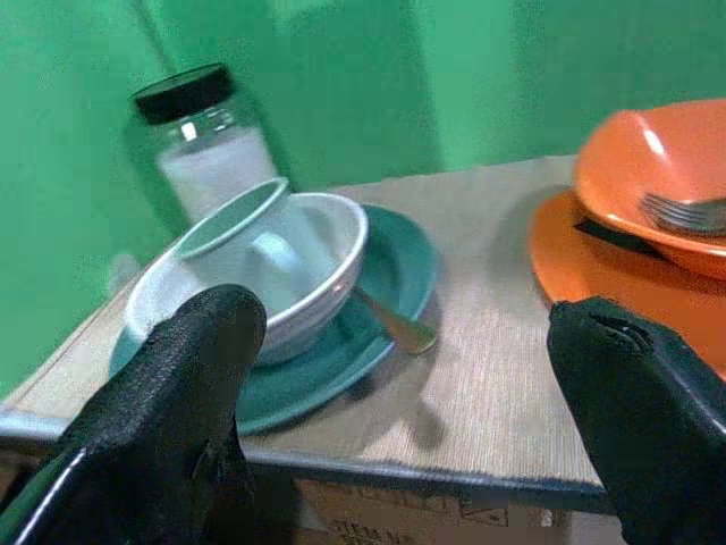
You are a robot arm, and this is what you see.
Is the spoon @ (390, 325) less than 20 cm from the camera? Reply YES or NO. NO
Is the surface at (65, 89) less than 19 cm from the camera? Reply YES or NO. NO
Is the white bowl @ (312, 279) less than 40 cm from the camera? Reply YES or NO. YES
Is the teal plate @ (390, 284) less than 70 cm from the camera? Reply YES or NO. YES
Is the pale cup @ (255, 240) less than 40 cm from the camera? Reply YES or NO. YES
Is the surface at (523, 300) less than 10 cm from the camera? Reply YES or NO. NO
